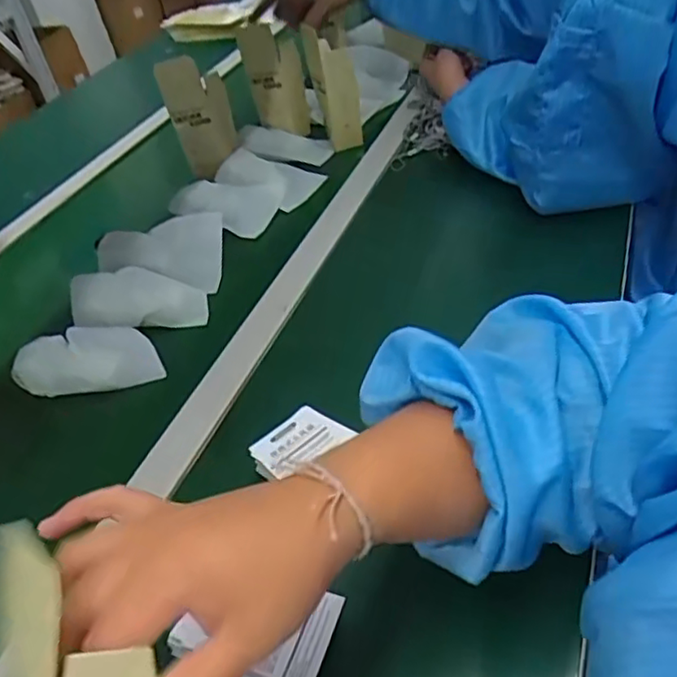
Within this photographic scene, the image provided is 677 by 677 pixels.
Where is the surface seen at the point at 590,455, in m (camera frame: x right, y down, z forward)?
(0.129, 0.060, 0.319)

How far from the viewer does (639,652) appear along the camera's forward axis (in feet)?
0.802

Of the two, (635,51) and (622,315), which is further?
(635,51)

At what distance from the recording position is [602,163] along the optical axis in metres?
0.604

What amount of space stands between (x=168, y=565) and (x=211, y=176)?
27.69 inches

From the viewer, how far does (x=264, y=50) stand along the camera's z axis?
845 mm

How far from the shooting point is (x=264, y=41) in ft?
2.757

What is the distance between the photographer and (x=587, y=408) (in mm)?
315

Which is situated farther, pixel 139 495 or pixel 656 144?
pixel 656 144

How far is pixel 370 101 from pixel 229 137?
9.71 inches

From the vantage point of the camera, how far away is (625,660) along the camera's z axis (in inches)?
9.91

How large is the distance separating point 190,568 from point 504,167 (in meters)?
0.599

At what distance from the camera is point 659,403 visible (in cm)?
29.1

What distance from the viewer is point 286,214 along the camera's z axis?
0.775 meters

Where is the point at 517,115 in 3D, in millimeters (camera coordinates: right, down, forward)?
(175, -219, 615)

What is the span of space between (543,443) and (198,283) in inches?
18.00

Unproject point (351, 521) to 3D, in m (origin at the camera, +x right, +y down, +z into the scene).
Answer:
(0.006, 0.080, 0.273)

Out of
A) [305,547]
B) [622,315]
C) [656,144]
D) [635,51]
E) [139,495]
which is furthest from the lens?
[656,144]

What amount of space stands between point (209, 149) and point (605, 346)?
64.7 cm

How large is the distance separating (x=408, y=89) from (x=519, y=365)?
0.787 meters

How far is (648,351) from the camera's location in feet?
0.965

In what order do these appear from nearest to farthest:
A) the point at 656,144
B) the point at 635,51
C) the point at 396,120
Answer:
1. the point at 635,51
2. the point at 656,144
3. the point at 396,120

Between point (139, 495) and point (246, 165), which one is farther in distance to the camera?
point (246, 165)
